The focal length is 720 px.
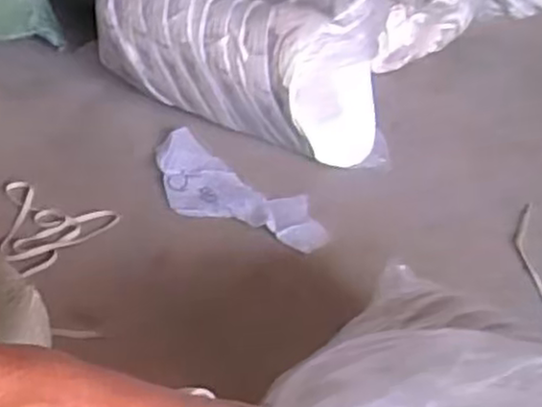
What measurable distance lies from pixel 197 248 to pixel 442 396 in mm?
519

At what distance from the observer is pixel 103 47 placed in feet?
3.90

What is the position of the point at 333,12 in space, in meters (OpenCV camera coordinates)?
(0.086, -0.262, 1.000)

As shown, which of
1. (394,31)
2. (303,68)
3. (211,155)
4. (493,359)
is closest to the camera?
(493,359)

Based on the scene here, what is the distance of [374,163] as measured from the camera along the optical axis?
43.77 inches

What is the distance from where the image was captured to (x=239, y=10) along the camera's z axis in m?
1.06

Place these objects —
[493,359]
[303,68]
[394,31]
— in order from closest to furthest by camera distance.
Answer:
[493,359] → [303,68] → [394,31]

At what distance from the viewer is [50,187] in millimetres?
1028

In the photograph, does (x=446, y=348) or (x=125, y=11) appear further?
(x=125, y=11)

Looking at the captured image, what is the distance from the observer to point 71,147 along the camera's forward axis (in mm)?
1110

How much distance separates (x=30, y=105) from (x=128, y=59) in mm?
178

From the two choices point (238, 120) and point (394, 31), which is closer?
point (238, 120)

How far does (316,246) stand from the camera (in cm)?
97.3

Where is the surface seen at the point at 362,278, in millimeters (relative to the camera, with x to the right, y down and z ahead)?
(123, 102, 992)

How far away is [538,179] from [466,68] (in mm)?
284

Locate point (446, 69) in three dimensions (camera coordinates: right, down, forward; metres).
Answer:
(0.305, -0.233, 1.275)

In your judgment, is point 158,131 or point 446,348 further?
point 158,131

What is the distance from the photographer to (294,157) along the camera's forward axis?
3.607ft

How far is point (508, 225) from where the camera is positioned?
102.6 centimetres

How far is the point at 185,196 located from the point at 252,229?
11.9cm

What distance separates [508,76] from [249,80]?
0.49 m

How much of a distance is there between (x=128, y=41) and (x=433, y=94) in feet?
1.67

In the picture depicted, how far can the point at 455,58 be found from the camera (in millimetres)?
1315
